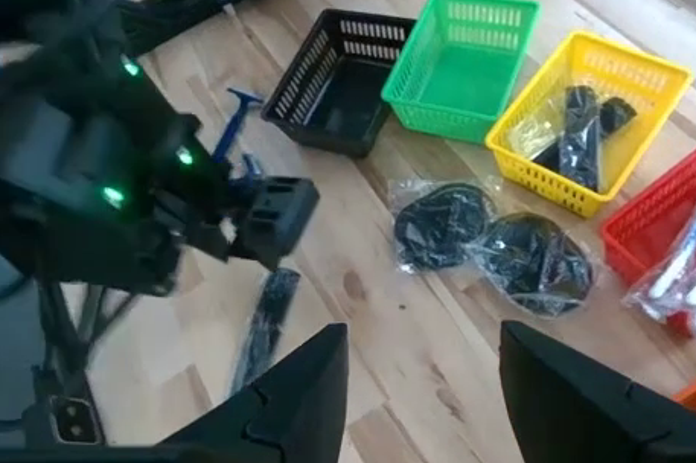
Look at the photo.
A gripper closing on the yellow basket @ (593, 63) needs an opening of about 0.119 m.
When the red basket @ (640, 230) and the green basket @ (446, 89) are compared by distance to the camera, the closer is the red basket.
The segment joining the red basket @ (640, 230) and the yellow basket @ (593, 63) has a length of 0.166 m.
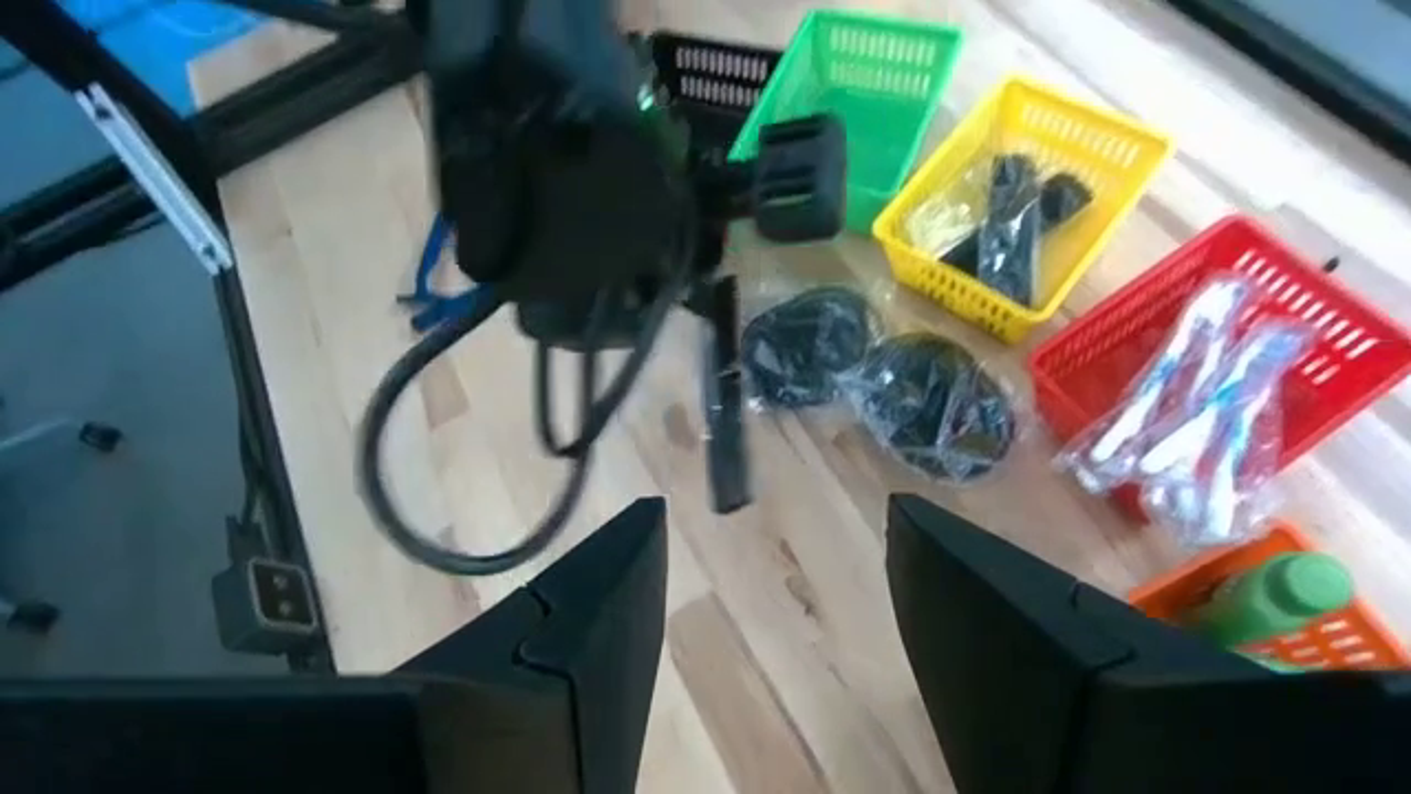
When the red basket @ (1085, 365) and the green basket @ (865, 67) are compared by distance to the camera, the closer is the red basket.
The segment joining the yellow basket @ (1085, 142) and the red basket @ (1085, 365) has a length of 0.146 m.
